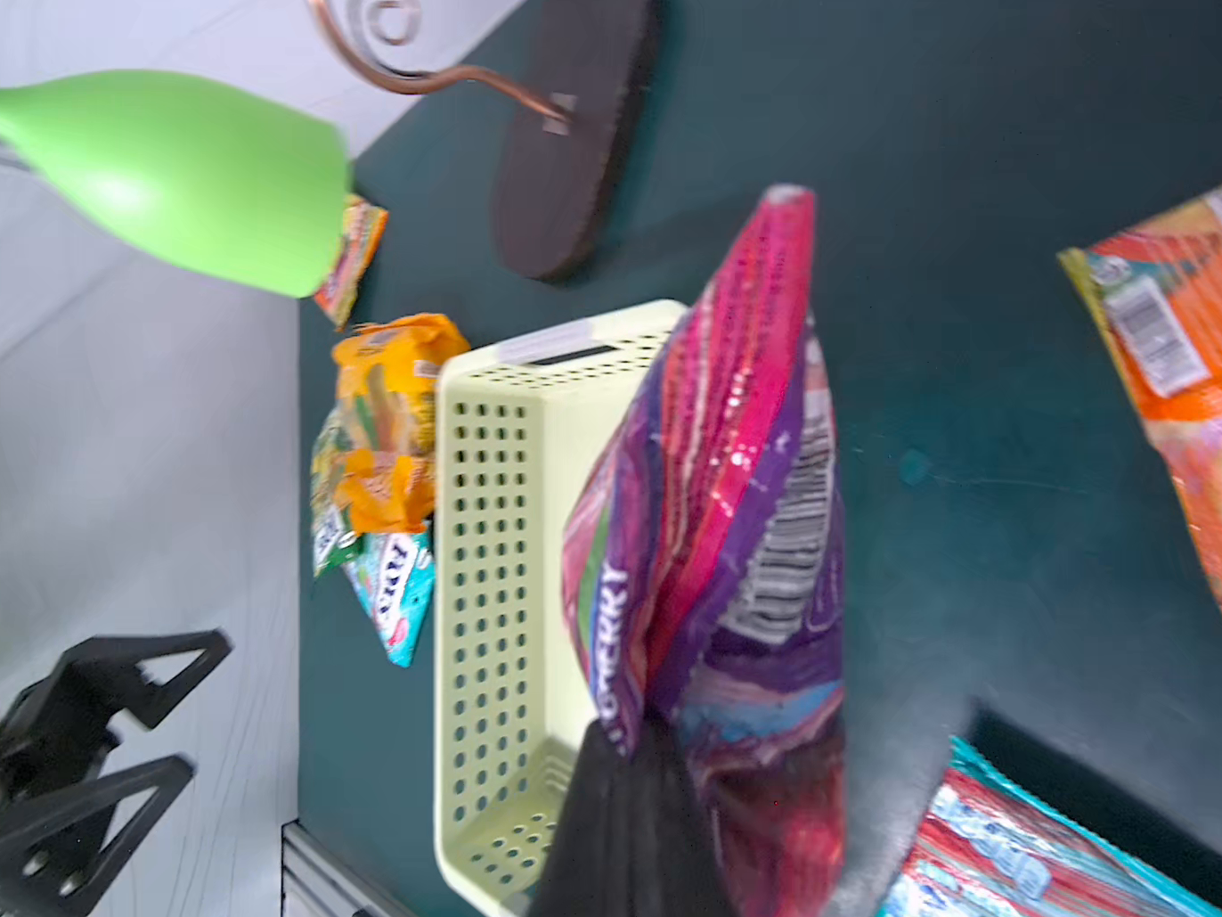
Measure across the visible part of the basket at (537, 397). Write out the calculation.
Actual size ≈ 31.1 cm
Edge pixels: (444, 876), (566, 324)
Apparent size = √((566 - 444)² + (876 - 324)²) = 565 px
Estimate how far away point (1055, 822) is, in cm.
21.7
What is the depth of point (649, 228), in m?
0.392
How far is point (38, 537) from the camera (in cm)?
61.3
